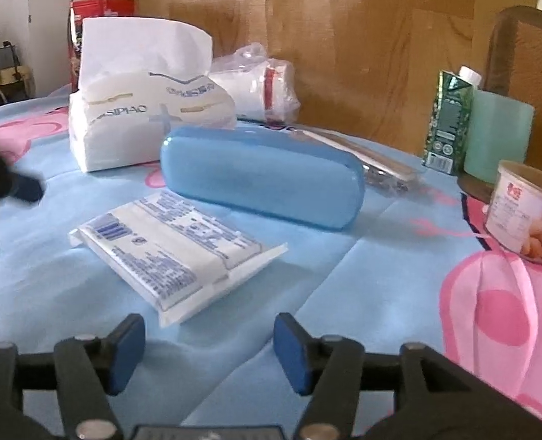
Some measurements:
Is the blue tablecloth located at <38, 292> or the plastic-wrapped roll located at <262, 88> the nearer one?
blue tablecloth
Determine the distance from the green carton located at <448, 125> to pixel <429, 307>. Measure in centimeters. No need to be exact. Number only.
30
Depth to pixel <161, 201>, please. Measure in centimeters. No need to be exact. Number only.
23
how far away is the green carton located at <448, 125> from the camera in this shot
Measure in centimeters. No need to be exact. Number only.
41
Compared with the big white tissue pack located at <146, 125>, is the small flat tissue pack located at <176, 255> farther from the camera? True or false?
False
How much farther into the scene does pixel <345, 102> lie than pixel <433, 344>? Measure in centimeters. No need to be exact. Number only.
38
